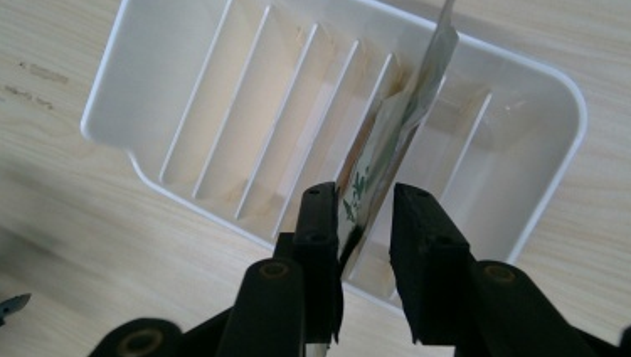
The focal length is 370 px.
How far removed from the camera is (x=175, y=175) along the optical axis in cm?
24.2

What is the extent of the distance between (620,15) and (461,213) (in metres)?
0.159

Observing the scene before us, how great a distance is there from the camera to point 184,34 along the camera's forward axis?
0.794ft

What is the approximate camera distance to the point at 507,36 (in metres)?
0.242

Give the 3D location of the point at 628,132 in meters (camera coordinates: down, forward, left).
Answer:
(-0.030, 0.227, -0.201)

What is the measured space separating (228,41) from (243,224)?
0.115 m

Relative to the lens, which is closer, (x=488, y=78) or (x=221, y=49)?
(x=488, y=78)

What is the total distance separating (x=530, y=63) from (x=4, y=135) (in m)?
0.415

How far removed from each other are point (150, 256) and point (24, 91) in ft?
0.614

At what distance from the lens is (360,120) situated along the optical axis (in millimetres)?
258

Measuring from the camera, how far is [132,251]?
1.017ft

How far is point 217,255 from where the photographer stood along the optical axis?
0.958ft

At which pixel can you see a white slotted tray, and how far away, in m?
(130, 85), 0.223 m

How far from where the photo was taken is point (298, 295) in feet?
0.204

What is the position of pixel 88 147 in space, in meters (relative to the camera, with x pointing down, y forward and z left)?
(-0.026, 0.317, 0.193)

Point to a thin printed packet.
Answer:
[404,123]

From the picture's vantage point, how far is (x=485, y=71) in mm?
182

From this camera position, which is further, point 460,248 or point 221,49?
point 221,49

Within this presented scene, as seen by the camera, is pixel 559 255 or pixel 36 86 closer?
pixel 559 255
